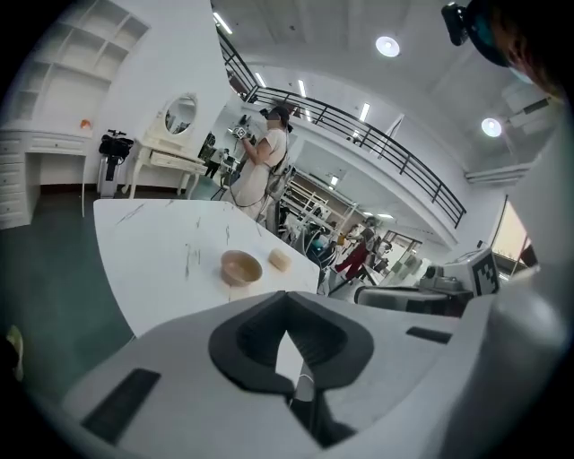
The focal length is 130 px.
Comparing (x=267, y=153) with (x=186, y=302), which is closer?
(x=186, y=302)

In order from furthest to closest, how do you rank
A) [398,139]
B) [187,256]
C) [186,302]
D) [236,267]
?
[398,139] > [236,267] > [187,256] > [186,302]

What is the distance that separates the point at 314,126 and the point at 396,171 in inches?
92.87

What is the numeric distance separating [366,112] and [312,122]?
160.1 cm

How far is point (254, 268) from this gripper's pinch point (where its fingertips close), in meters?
0.299

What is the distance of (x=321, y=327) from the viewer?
7.1 cm

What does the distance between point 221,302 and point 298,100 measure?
501.4cm

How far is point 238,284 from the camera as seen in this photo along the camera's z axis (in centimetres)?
31.8

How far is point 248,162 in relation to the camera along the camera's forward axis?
3.673ft

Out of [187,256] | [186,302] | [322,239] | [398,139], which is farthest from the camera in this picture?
[398,139]

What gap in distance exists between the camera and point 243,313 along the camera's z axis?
0.076 meters

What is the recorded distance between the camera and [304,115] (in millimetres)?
3319

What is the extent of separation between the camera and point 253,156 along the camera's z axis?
40.59 inches

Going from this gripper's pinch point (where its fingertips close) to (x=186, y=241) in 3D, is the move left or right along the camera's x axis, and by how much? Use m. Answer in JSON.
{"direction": "left", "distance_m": 0.302}

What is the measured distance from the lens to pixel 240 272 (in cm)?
36.8

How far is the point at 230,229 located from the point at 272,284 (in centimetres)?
29.7

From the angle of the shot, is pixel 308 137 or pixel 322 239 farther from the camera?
pixel 308 137

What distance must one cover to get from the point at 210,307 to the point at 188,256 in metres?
0.152

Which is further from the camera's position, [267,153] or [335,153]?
[335,153]

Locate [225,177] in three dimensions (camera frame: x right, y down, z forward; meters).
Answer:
(-1.359, -1.104, 2.794)

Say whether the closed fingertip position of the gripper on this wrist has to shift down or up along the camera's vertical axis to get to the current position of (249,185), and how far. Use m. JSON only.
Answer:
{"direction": "up", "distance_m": 0.405}

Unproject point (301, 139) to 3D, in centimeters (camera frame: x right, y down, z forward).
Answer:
(42.0, -233.4, 325.9)

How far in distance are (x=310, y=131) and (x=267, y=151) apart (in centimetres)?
292.8

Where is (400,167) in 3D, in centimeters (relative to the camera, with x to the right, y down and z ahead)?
(301.1, -155.7, 277.0)

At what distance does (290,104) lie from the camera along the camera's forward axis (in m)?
3.362

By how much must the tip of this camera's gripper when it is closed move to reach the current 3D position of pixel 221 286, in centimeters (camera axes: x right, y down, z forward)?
(-16.4, 9.4, 18.6)

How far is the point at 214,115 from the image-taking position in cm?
178.0
